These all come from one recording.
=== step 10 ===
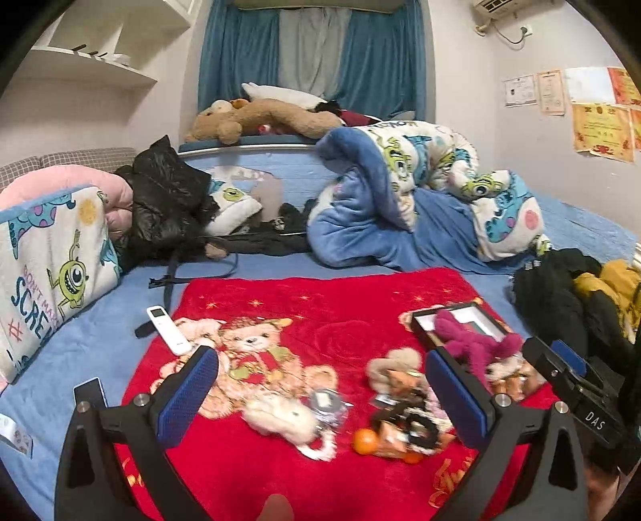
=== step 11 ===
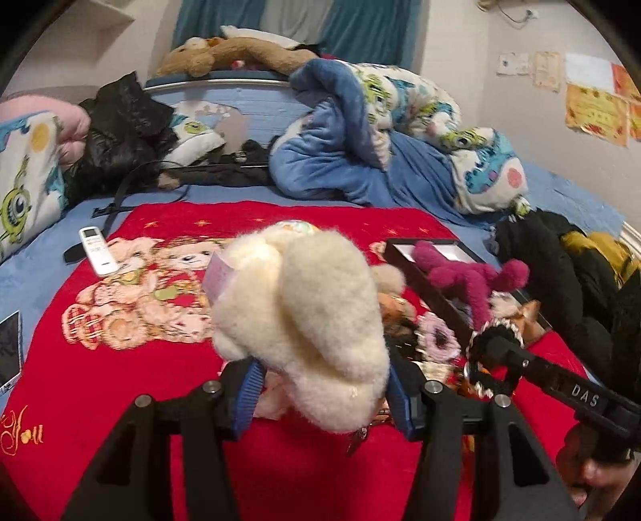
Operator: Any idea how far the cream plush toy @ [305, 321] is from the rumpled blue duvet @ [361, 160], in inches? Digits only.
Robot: 33.8
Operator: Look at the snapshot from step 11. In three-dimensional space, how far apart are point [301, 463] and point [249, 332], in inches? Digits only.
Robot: 5.9
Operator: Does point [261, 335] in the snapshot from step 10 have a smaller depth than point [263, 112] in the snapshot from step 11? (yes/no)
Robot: Yes
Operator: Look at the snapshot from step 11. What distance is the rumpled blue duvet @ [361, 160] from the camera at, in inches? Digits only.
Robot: 31.9
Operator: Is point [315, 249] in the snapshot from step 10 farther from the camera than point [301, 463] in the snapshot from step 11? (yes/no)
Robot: Yes
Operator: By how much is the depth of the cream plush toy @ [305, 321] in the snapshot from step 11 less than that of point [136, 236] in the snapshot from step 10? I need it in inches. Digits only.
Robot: 24.0
